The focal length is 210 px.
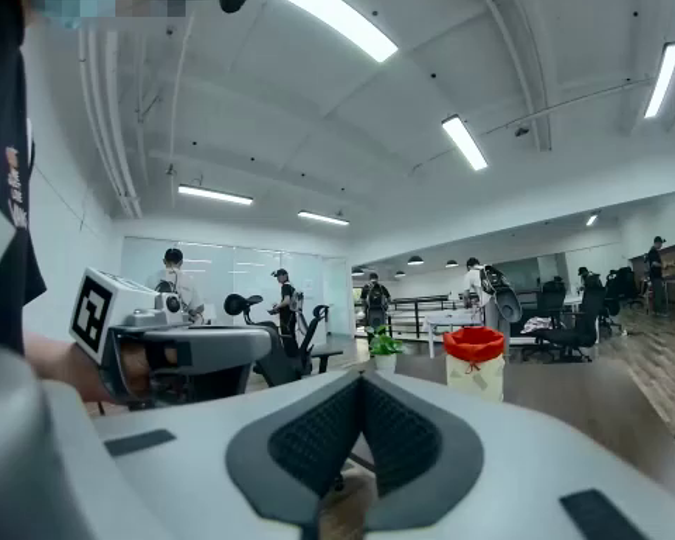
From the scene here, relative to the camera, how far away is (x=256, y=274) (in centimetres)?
461.9

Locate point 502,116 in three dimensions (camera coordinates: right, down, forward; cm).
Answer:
(234.9, -230.2, 210.9)

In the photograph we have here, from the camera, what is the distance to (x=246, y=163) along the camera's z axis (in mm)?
3597

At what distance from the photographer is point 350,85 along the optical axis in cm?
218.8

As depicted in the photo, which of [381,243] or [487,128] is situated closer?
[487,128]

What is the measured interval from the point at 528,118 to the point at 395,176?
2.800 meters

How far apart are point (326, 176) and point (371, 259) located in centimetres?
249.3

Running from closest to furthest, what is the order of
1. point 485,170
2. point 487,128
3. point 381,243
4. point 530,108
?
point 530,108 < point 487,128 < point 485,170 < point 381,243

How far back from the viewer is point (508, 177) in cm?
291.1

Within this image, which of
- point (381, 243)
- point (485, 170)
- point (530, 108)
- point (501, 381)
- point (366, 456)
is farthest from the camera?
point (381, 243)

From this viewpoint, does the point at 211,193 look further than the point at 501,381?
Yes

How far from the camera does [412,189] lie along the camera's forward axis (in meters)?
4.580

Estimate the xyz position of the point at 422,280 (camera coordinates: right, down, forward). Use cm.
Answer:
(239.9, 30.4, 565.3)

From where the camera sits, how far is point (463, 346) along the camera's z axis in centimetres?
50.9

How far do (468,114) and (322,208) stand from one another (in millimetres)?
3938

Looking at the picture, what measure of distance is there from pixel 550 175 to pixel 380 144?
3044mm

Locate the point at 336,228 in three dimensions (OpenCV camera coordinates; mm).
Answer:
(-33, -1224, 6176)

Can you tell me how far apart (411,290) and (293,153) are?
4556 millimetres

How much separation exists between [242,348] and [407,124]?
3644 mm

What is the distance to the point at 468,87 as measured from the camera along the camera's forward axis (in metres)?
1.849

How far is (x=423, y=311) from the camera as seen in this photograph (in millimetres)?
4843

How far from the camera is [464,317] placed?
2709mm

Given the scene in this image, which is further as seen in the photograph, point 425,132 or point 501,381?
point 425,132
